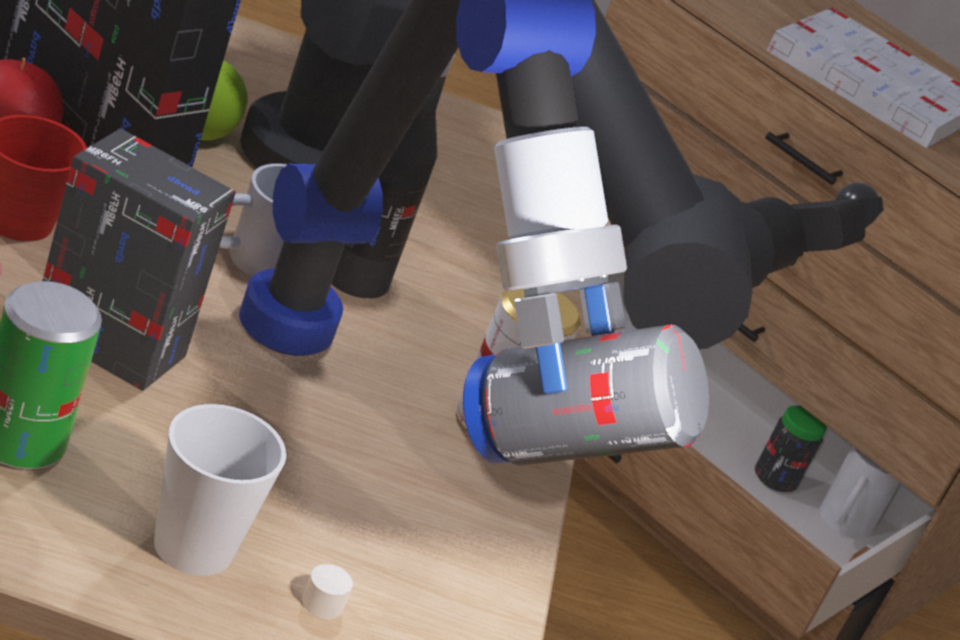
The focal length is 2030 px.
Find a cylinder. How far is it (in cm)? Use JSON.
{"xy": [327, 591], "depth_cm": 138.9}
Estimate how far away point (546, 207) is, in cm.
126.2
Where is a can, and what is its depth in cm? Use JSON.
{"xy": [43, 370], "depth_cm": 137.1}
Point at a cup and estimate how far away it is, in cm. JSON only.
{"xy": [208, 502], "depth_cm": 134.6}
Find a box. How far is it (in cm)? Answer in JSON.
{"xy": [138, 251], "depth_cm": 148.4}
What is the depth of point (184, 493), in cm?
135.0
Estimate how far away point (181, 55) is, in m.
1.66
